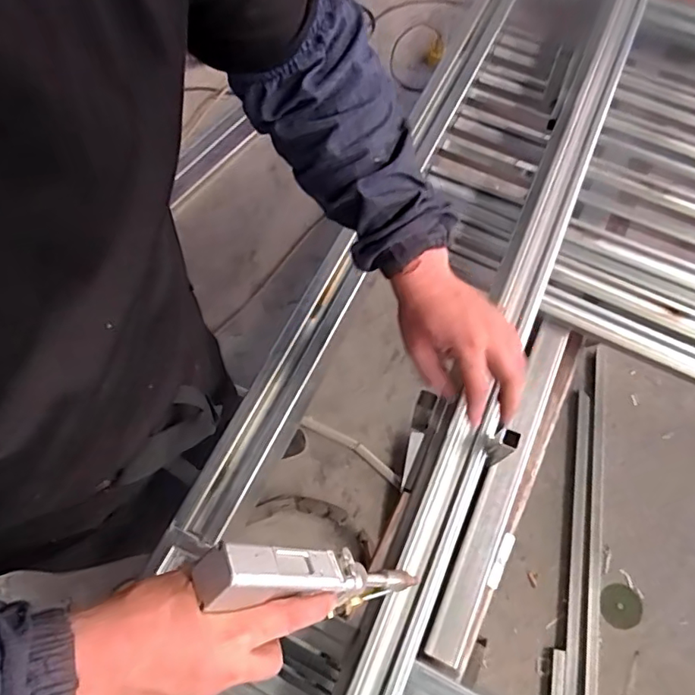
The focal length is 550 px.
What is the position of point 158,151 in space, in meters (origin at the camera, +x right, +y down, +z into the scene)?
(-0.103, -0.107, 0.301)

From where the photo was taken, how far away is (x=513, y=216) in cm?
78.3

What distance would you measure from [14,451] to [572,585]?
50.60 inches

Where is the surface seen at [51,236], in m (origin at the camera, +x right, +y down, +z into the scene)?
(-0.140, -0.053, 0.261)

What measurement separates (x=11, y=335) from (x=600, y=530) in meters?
1.361

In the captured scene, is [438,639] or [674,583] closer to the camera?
[438,639]

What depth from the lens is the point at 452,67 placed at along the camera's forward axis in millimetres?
856

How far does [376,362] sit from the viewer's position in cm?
148.5

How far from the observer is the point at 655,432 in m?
1.383

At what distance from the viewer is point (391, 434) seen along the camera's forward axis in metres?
1.412

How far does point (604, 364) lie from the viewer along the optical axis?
143.8cm

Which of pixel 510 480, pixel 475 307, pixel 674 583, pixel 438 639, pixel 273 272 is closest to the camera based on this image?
pixel 475 307

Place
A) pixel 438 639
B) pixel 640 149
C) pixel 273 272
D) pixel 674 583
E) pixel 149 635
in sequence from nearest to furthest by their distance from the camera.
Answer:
pixel 149 635 < pixel 438 639 < pixel 640 149 < pixel 674 583 < pixel 273 272

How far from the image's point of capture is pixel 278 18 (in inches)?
15.57

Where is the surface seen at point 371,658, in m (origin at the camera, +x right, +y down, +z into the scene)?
(0.022, 0.292, 0.519)

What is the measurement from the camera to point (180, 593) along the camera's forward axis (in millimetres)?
370

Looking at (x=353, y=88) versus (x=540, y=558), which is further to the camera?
(x=540, y=558)

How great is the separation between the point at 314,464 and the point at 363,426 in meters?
0.156

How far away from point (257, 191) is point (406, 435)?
0.806 m

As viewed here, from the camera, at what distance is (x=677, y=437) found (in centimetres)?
137.5

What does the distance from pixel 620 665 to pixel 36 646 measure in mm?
1286

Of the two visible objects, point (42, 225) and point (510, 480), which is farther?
point (510, 480)

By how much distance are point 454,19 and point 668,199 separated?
1.374 metres
